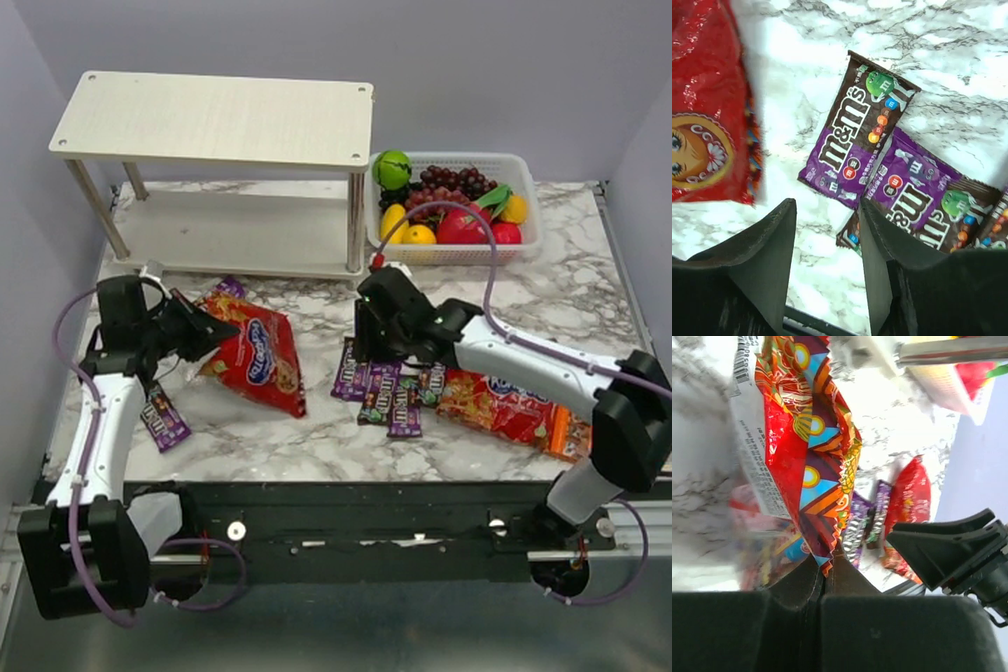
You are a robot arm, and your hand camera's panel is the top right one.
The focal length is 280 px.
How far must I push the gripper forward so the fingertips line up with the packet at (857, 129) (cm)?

Approximately 8.7 centimetres

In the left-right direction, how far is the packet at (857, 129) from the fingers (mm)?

22 millimetres right

